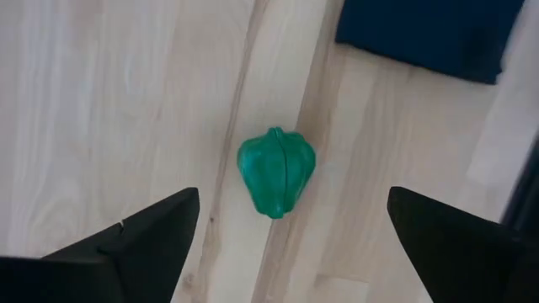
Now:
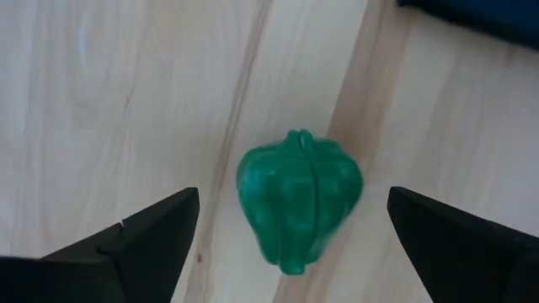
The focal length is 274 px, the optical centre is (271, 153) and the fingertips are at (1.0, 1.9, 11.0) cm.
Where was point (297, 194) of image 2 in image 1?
[274, 166]
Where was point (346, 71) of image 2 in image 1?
[306, 86]
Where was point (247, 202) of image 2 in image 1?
[244, 173]
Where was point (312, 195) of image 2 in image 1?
[284, 167]
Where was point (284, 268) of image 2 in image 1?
[270, 215]
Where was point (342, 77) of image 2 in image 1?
[303, 90]
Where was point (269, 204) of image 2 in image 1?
[258, 173]
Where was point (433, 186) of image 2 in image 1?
[369, 162]
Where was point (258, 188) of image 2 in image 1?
[251, 163]
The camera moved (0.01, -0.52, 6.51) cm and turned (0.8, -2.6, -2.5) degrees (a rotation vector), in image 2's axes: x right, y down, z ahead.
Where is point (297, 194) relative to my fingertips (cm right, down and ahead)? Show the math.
In image 1: (274, 166)
Lens distortion: small
Corrected for the turn = (274, 166) rotated by (-0.8, 2.6, 2.5) degrees = (286, 170)
Parallax in y = 170 - 194 = -24 px
Pixels from centre = 170 - 153 = 17 px
Depth = (focal length * move down - pixels from centre * move ahead) / parallax = (274 * (-0.52) - 17 * 6.51) / (-24) = (-142.48 - 110.67) / (-24) = -253.15 / (-24) = 10.5 cm
Right of the camera = (x - centre x) * depth / focal length = (297 - 271) * 10.5 / 274 = 1.0 cm
Down from the camera = (y - centre y) * depth / focal length = (194 - 153) * 10.5 / 274 = 1.6 cm
From the fingertips = (right, down, depth) - fingertips = (1.0, 1.6, 10.5) - (1.0, 1.9, 11.0) = (0.0, -0.3, -0.5) cm
Between the fingers? yes
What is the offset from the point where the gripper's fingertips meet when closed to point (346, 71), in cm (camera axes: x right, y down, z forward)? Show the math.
In image 1: (306, 86)
Lens distortion: small
Corrected for the turn = (306, 86) rotated by (-0.8, 2.6, 2.5) degrees = (321, 91)
Parallax in x = 321 - 346 = -25 px
Pixels from centre = 321 - 271 = 50 px
Depth = (focal length * move right - pixels from centre * move ahead) / parallax = (274 * 0.01 - 50 * 6.51) / (-25) = (2.74 - 325.5) / (-25) = -322.76 / (-25) = 12.9 cm
Right of the camera = (x - centre x) * depth / focal length = (346 - 271) * 12.9 / 274 = 3.5 cm
Down from the camera = (y - centre y) * depth / focal length = (71 - 153) * 12.9 / 274 = -3.9 cm
From the fingertips = (right, down, depth) - fingertips = (3.5, -3.9, 12.9) - (1.0, 1.9, 11.0) = (2.5, -5.8, 1.9) cm
Between the fingers? no
